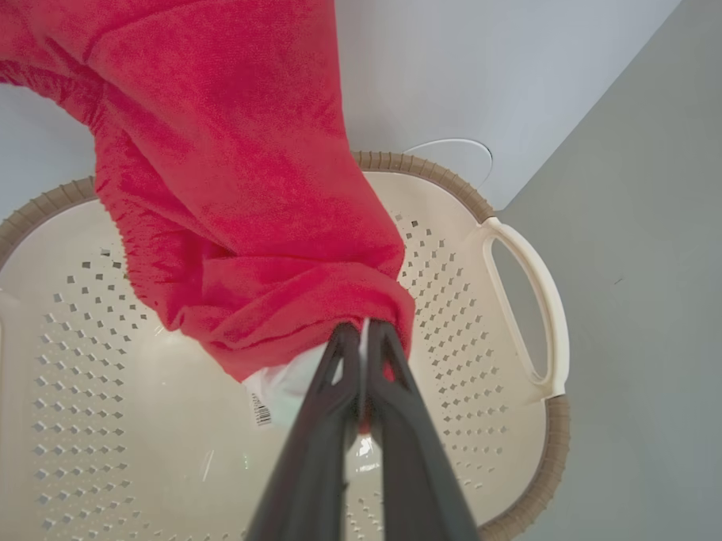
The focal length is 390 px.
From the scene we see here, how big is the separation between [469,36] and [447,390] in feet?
0.670

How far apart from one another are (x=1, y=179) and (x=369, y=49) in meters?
0.226

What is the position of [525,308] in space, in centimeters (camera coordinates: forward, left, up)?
(40.2, -17.5, -4.1)

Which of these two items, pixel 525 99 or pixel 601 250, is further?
pixel 601 250

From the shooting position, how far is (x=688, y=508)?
13.59 inches

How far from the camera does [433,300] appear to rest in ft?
0.834

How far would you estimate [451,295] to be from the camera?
0.240 m

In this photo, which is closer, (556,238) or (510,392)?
(510,392)

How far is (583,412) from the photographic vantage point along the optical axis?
1.212 ft

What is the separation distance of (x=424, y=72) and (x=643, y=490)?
422 mm

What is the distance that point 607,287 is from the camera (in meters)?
0.435

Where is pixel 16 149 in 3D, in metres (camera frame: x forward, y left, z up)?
(0.214, 0.188, 0.066)

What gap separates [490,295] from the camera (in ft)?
0.696

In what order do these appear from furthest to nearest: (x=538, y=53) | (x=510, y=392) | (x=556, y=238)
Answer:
(x=556, y=238) → (x=538, y=53) → (x=510, y=392)

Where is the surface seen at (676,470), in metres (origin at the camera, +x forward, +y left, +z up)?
(0.359, -0.320, -0.202)

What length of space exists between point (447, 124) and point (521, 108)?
2.29 inches

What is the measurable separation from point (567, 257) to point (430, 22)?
1.087 feet

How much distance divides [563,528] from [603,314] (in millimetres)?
227

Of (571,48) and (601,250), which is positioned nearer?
(571,48)

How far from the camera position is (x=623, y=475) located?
35.0 cm

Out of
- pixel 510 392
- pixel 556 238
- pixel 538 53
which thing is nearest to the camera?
pixel 510 392

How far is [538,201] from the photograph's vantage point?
0.460m

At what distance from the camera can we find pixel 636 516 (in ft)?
1.102
